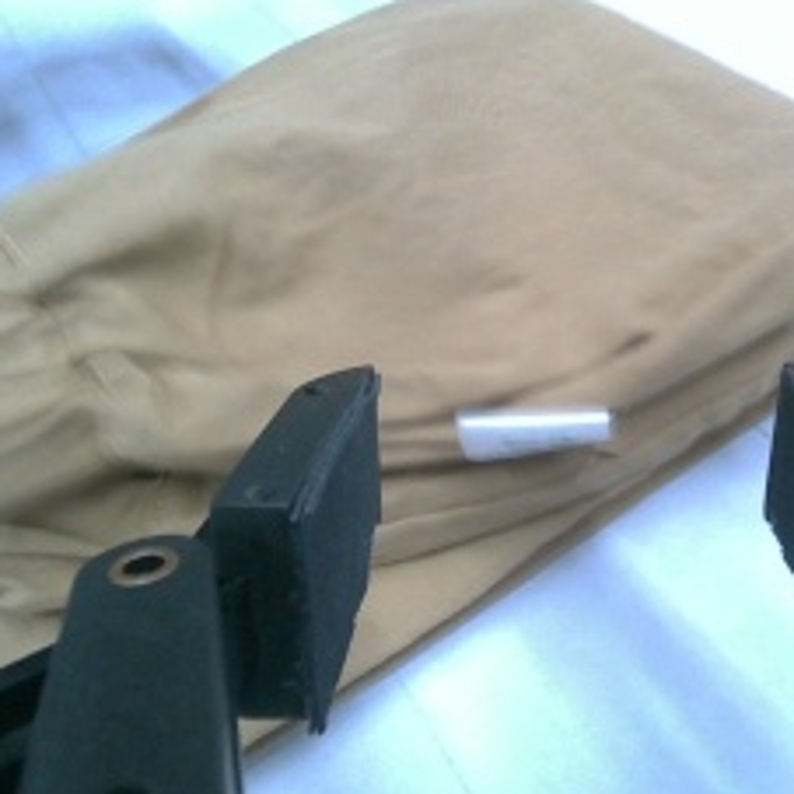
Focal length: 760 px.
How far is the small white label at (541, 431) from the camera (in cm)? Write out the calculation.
Physical size ~ 3.1 cm
Edges: (460, 437), (617, 427)
Size in the image = sqrt((617 - 460)**2 + (437 - 427)**2) = 157 px
Distance = focal length * physical size / size in the image = 760 * 3.1 / 157 = 15.0 cm
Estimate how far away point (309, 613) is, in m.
0.069
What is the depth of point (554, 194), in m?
0.179
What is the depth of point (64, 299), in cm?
16.7
